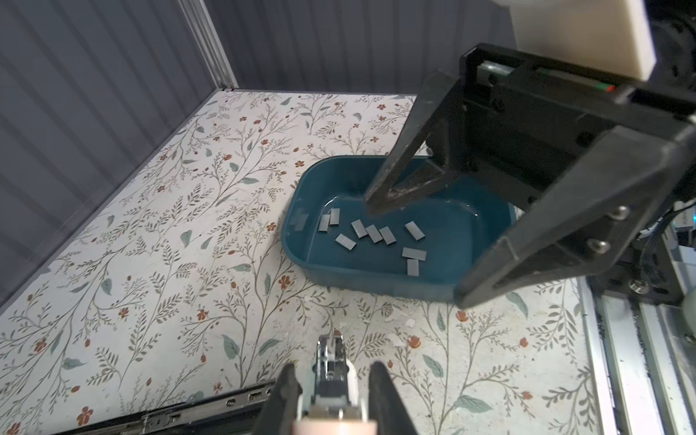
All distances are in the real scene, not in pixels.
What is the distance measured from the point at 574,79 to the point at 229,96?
71.5 centimetres

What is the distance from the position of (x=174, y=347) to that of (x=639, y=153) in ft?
1.361

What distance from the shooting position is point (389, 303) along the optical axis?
0.341 m

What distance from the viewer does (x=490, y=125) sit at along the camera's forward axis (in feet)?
0.545

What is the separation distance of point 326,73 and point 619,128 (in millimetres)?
663

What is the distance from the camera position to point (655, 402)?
10.50 inches

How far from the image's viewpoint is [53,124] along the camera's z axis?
45.6 cm

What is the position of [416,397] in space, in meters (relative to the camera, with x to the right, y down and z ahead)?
(0.063, 0.155, 0.286)

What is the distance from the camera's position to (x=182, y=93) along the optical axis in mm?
677

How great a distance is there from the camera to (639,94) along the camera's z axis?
114 millimetres

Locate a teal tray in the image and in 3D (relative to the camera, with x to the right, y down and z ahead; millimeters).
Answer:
(296, 201), at (-64, -19, 368)

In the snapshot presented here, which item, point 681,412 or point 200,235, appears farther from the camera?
point 200,235

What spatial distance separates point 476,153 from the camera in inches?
7.22

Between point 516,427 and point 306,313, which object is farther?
point 306,313

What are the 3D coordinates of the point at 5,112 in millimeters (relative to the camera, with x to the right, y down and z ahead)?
(-498, -143, 402)

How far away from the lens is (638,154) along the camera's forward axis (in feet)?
0.332

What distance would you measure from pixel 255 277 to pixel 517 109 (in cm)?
33.7

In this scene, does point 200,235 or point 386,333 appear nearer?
point 386,333
